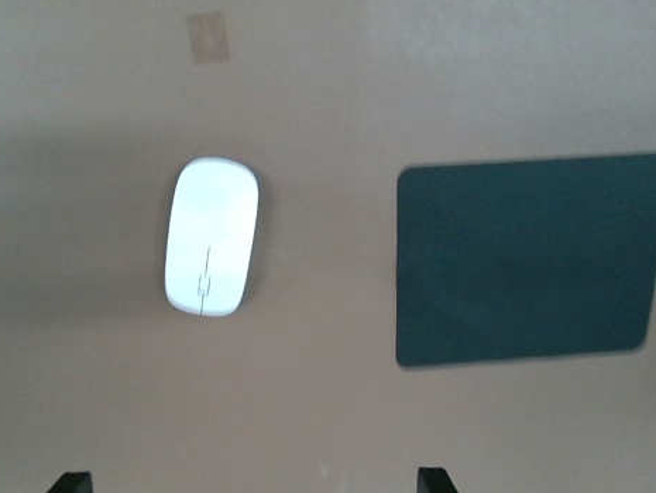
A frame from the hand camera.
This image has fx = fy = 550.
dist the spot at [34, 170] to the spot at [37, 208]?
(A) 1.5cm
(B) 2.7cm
B
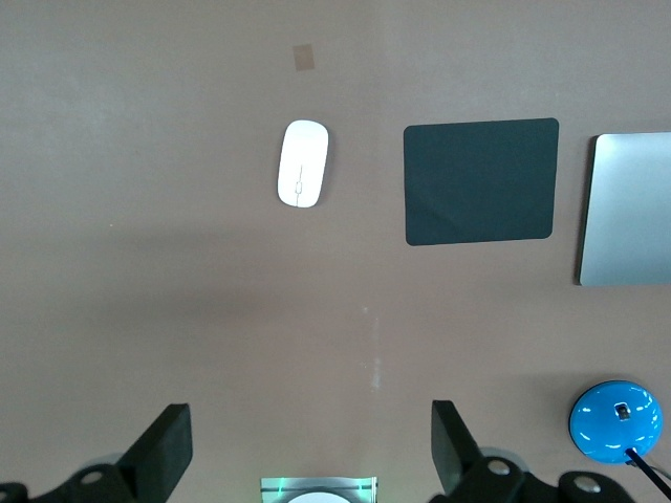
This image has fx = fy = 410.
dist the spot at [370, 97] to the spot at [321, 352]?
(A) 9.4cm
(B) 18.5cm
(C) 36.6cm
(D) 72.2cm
C
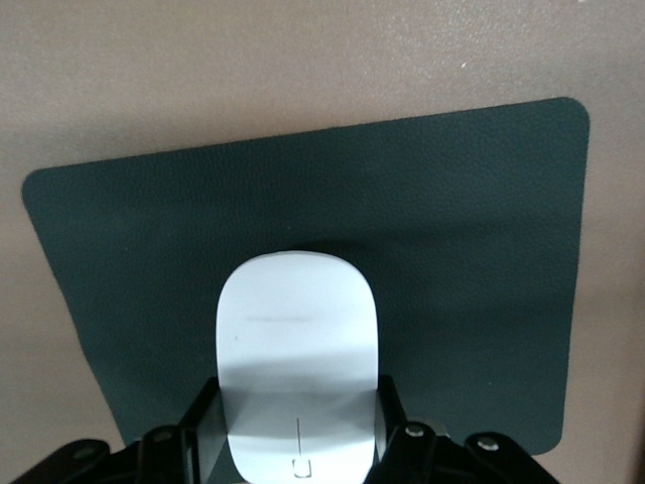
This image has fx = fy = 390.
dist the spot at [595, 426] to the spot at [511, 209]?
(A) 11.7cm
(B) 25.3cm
A
